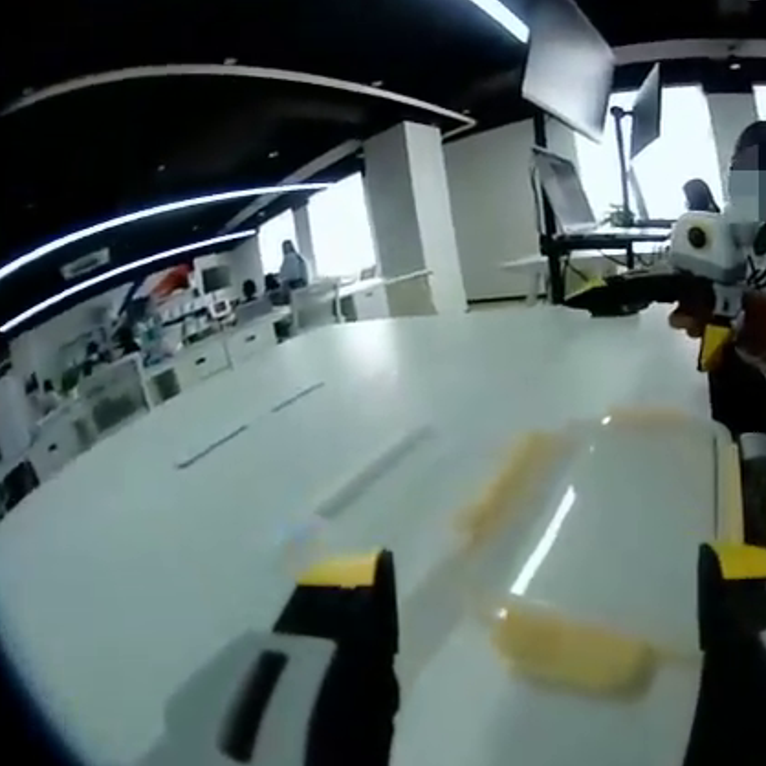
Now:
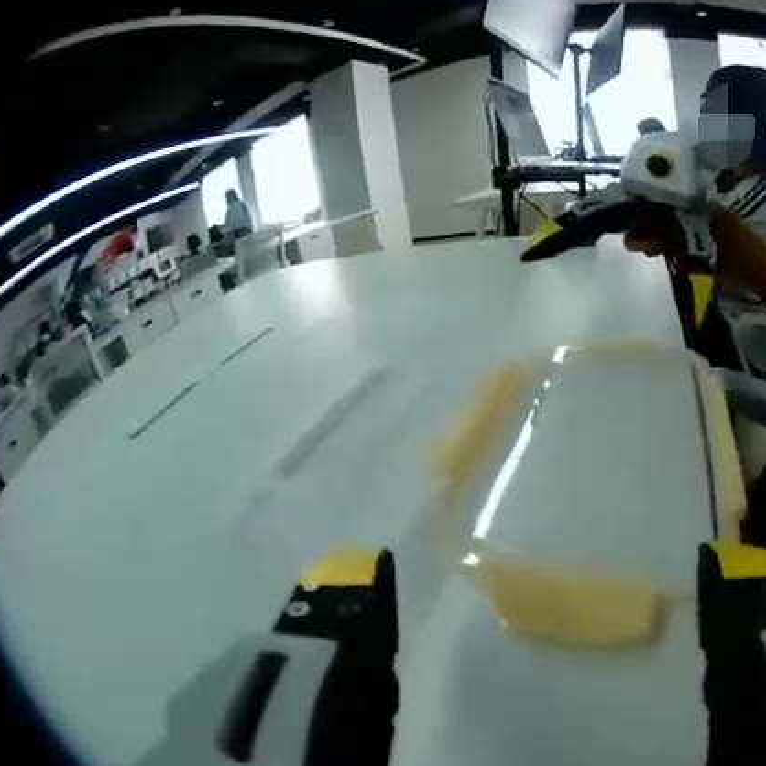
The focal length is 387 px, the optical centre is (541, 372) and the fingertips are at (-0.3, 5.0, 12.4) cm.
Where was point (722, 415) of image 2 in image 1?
[735, 483]
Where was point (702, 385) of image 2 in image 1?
[720, 455]
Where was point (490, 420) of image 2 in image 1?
[516, 483]
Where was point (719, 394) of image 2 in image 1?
[734, 464]
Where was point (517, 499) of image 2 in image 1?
[535, 556]
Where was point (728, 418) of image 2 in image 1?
[741, 486]
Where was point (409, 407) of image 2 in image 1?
[446, 467]
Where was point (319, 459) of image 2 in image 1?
[360, 506]
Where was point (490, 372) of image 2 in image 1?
[521, 438]
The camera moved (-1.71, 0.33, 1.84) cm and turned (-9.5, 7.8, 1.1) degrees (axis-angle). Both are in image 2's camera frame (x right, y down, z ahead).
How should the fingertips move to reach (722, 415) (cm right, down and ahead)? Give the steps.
Match in image 1: (735, 483)
Lens distortion: too large to triangulate
Depth by eye ≈ 21.4 cm
Right of the camera ≈ 11.0 cm
Down from the camera ≈ 2.6 cm
From the fingertips = (right, down, depth) - fingertips = (11.0, 2.6, 21.4) - (-0.3, 5.0, 12.4) = (11.3, -2.4, 9.0) cm
Is that point where the fingertips would close? no
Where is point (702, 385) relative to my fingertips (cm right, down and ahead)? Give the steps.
Match in image 1: (720, 455)
Lens distortion: too large to triangulate
Depth by eye ≈ 25.1 cm
Right of the camera ≈ 11.2 cm
Down from the camera ≈ 0.9 cm
From the fingertips = (right, down, depth) - fingertips = (11.2, 0.9, 25.1) - (-0.3, 5.0, 12.4) = (11.5, -4.1, 12.7) cm
Is that point where the fingertips would close? no
